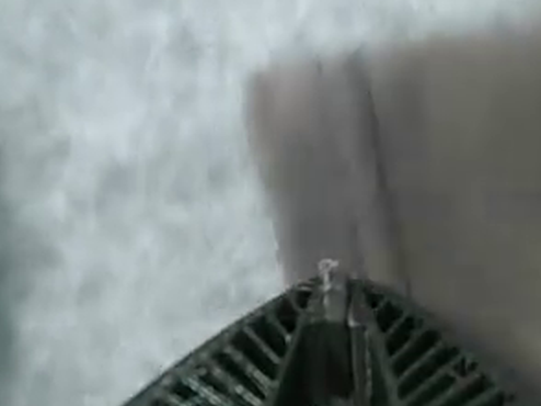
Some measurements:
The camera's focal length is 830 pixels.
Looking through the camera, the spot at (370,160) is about 14 centimeters away.
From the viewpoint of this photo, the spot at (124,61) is 15 centimeters away.
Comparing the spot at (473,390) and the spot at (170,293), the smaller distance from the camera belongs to the spot at (473,390).
